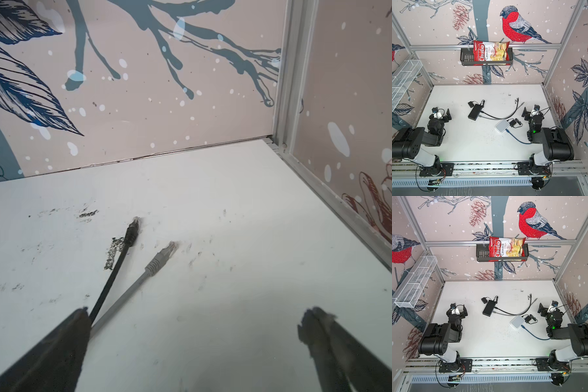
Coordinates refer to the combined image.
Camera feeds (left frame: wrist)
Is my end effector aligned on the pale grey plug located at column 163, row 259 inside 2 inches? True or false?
False.
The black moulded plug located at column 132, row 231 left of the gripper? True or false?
True.
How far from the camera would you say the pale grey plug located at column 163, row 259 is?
It's about 9.7 inches away.
